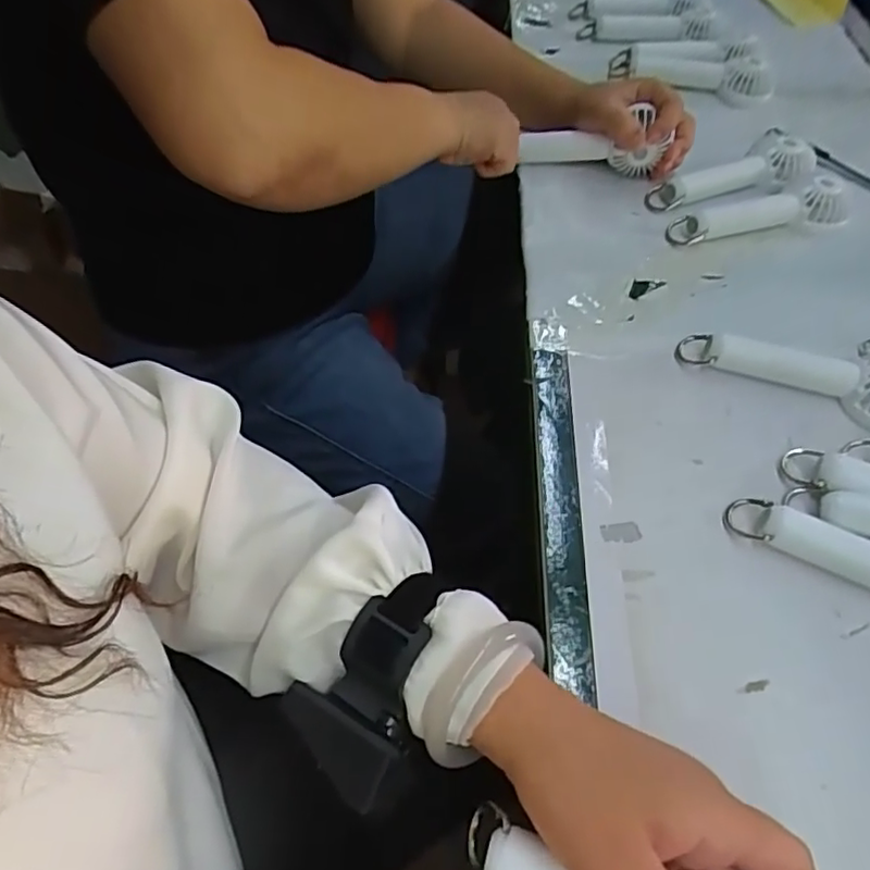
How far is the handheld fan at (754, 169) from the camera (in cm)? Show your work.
Edges: (656, 211), (803, 140)
Actual size ≈ 14.4 cm
Apparent size = √((803 − 656)² + (211 − 140)²) = 163 px
Focal length ≈ 640 px
Depth = focal length × actual size ÷ apparent size = 640 × 14.4 ÷ 163 = 56.5 cm
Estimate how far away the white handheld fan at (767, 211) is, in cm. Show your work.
Edges: (666, 227), (847, 202)
Actual size ≈ 15.2 cm
Apparent size = √((847 − 666)² + (227 − 202)²) = 183 px
Depth = focal length × actual size ÷ apparent size = 640 × 15.2 ÷ 183 = 53.2 cm
